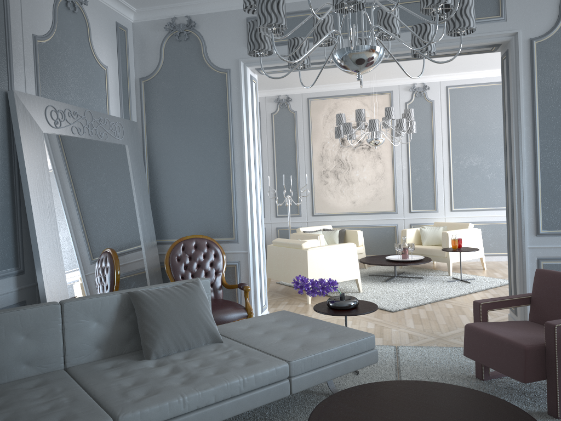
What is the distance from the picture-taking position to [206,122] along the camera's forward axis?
4080 mm

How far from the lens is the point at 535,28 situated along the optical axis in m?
3.53

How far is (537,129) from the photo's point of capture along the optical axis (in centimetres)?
353

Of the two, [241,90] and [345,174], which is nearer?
[241,90]

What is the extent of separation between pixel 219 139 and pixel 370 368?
2150 mm

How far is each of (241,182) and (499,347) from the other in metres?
2.30

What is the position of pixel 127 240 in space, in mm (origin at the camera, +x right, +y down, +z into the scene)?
(-1163, 291, 3691)

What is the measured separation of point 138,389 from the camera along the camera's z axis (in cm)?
198

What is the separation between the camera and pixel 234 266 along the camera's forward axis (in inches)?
160

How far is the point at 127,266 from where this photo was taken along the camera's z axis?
143 inches

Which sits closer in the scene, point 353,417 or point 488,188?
point 353,417

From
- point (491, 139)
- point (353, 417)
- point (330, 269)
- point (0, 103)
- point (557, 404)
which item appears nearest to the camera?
point (353, 417)

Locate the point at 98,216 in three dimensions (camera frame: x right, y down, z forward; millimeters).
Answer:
(-1263, 103, 3377)

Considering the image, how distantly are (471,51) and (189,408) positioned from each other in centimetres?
335

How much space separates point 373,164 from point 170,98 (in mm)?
4008

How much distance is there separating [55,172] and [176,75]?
152 cm

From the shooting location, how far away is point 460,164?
7110mm

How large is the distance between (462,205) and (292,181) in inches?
101

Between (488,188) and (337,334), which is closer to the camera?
(337,334)

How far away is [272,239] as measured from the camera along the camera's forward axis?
305 inches

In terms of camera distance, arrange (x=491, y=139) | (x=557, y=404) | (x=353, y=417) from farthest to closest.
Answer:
(x=491, y=139), (x=557, y=404), (x=353, y=417)

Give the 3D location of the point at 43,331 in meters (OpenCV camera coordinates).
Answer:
(-1.09, 0.59, 2.23)

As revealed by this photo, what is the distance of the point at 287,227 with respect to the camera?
7.69 m
